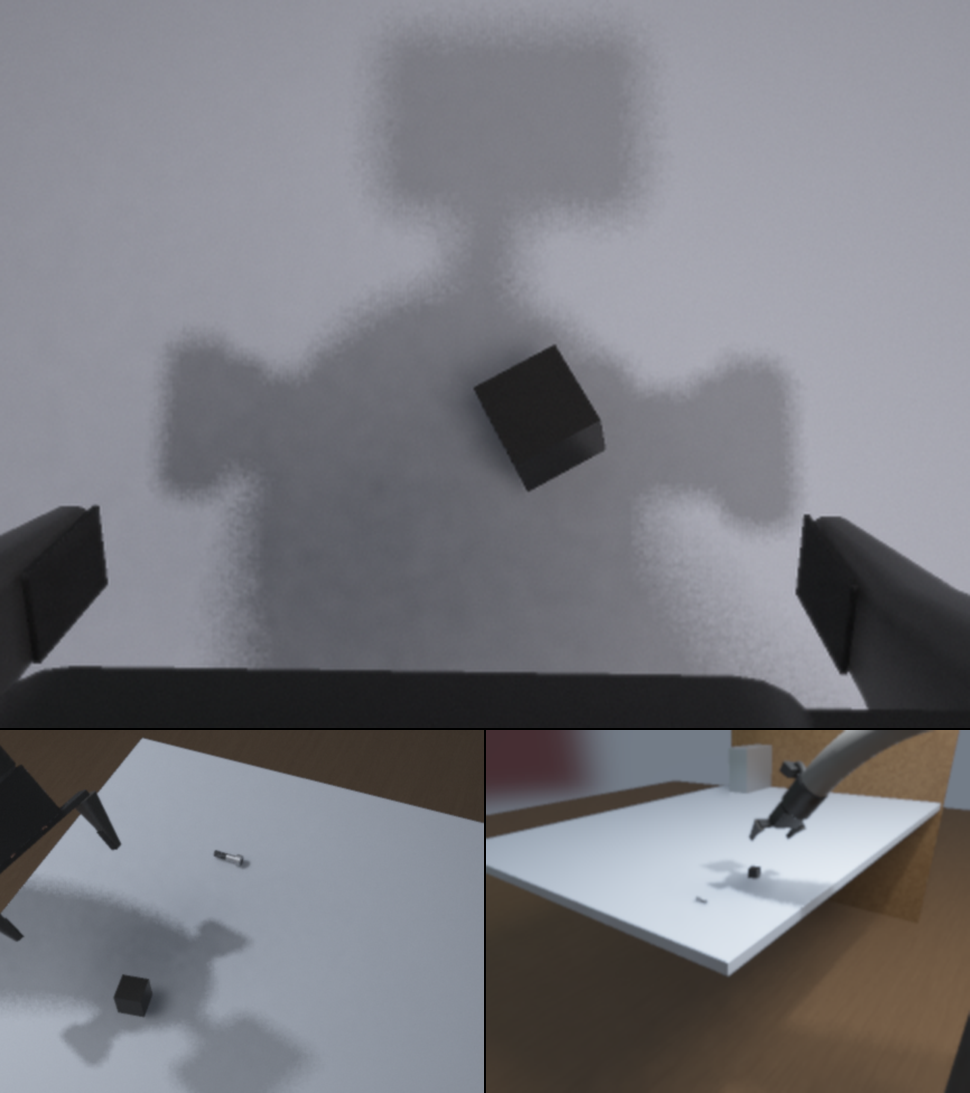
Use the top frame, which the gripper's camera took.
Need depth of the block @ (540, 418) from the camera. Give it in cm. 24.2 centimetres
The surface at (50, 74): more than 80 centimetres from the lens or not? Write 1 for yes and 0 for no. 0
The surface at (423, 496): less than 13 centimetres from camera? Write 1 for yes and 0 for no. 0
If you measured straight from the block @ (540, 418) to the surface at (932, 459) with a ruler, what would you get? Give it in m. 0.108 metres
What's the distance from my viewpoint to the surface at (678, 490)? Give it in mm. 253 millimetres
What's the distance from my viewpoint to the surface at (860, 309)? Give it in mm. 265 millimetres
